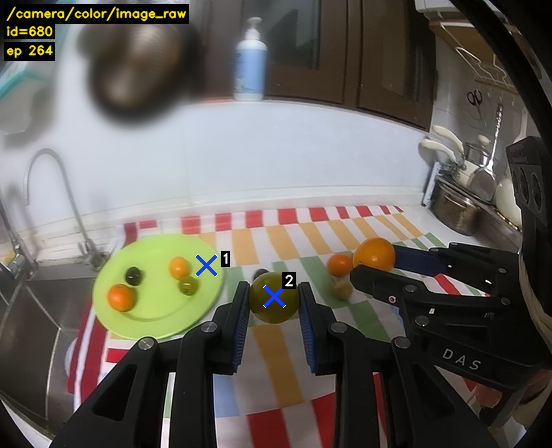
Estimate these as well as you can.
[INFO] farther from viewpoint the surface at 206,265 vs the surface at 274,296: surface at 206,265
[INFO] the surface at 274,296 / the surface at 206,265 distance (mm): 235
